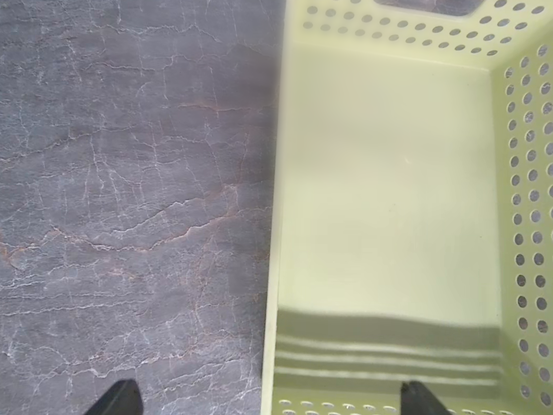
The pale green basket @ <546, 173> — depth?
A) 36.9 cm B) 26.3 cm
B
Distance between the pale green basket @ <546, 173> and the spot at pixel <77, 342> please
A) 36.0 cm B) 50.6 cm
A
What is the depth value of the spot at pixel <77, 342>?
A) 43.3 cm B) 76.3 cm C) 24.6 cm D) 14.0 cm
C
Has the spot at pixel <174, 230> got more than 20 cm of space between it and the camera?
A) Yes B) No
A
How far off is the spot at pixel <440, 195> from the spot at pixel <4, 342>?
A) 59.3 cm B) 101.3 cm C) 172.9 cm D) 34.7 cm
D
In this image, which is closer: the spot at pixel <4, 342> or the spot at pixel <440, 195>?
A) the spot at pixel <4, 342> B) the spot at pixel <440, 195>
A
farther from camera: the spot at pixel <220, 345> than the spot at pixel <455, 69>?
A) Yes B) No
B
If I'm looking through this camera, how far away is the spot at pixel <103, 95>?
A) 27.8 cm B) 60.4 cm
A
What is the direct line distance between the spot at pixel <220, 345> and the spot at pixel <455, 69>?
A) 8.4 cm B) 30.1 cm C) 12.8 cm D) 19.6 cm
B
